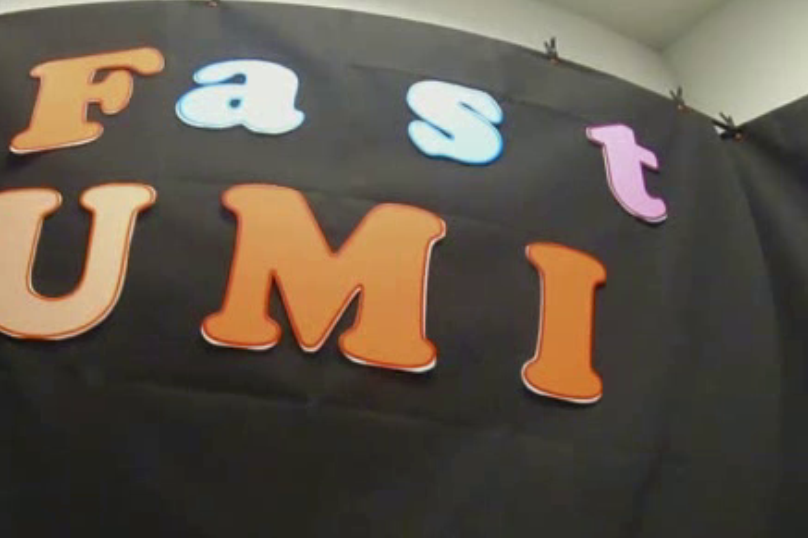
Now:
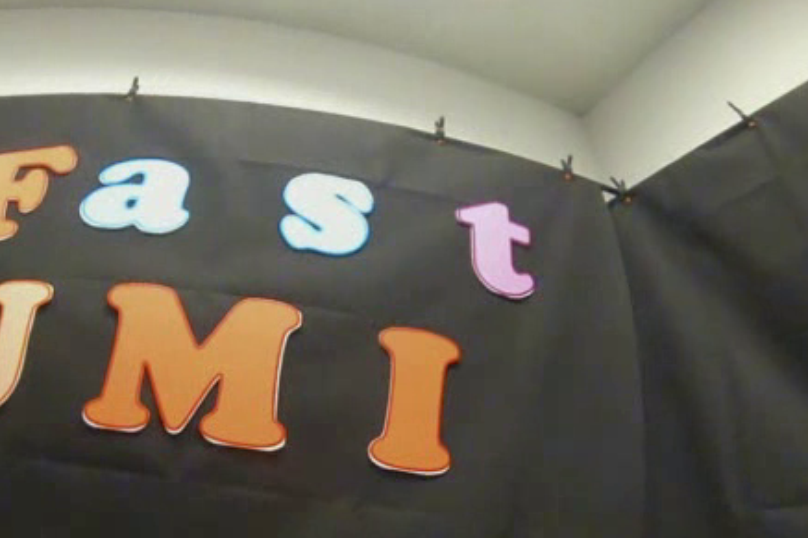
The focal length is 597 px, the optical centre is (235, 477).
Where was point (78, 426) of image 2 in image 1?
[196, 344]
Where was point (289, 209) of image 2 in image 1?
[414, 114]
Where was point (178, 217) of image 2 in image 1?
[292, 117]
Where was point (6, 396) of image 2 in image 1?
[106, 312]
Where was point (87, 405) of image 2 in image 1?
[207, 320]
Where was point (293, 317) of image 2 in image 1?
[435, 225]
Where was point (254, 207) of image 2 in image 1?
[375, 111]
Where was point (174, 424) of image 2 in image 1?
[311, 340]
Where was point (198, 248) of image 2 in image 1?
[320, 150]
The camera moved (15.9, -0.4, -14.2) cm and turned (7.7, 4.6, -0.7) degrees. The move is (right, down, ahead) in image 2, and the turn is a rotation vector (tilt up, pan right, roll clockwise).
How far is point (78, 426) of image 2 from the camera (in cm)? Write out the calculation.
Same point in image 1: (196, 344)
Lens distortion: too large to triangulate
Estimated depth ~ 110.8 cm
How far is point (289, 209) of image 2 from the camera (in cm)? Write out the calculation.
Same point in image 1: (414, 114)
Lens distortion: too large to triangulate
Estimated depth ~ 117.1 cm
